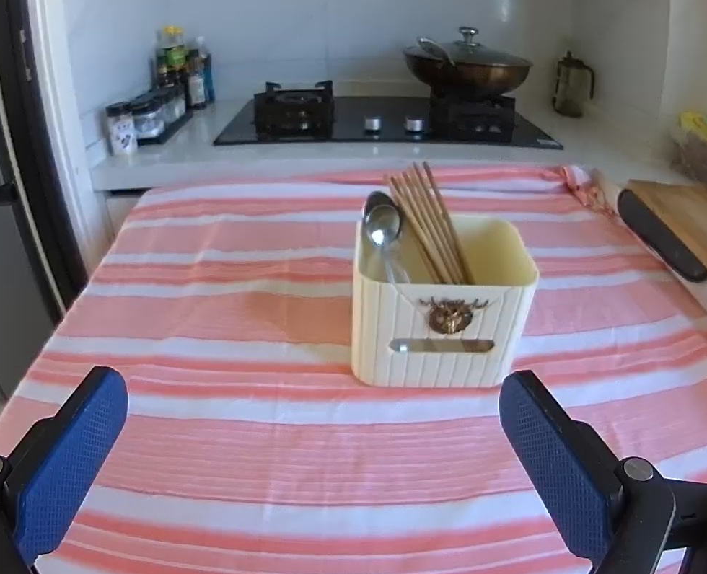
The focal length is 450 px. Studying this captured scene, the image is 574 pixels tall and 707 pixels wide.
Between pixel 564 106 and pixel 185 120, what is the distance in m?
1.109

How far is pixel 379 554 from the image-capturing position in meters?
0.293

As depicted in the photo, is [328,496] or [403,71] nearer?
[328,496]

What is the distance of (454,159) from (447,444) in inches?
22.81

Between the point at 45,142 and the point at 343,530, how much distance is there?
32.04 inches

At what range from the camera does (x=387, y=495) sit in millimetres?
336

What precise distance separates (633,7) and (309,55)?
0.949 metres

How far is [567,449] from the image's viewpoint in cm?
8.0

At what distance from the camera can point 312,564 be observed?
284 millimetres

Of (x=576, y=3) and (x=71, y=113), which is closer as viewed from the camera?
(x=71, y=113)

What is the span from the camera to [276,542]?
0.298 meters

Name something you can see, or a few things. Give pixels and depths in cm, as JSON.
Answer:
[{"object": "cream utensil holder", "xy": [443, 319], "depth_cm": 37.6}, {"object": "pink striped tablecloth", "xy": [243, 476], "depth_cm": 34.5}]

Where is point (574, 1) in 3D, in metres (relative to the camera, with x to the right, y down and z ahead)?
(0.732, -0.872, 1.070)

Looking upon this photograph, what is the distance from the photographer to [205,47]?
3.763 ft

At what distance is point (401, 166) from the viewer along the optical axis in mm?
794

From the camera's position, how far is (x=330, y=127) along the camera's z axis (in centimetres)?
94.1

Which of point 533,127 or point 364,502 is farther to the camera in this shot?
point 533,127

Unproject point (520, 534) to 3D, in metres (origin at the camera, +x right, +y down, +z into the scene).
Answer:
(0.136, 0.199, 0.299)
